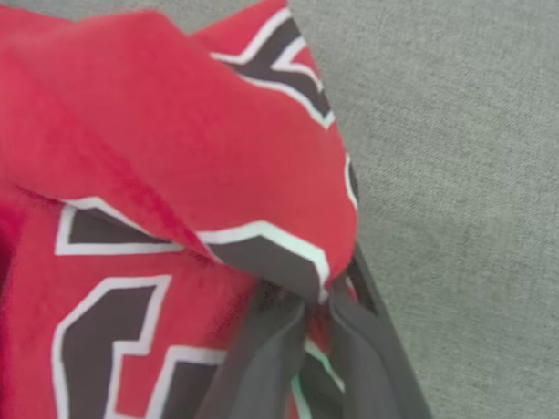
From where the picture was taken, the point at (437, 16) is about 8 in away.
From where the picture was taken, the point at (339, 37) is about 8 in away.
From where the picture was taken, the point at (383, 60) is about 7 in away.
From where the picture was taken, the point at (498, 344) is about 7 in away.
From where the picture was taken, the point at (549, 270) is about 7 in away.
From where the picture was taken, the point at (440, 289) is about 7 in away.
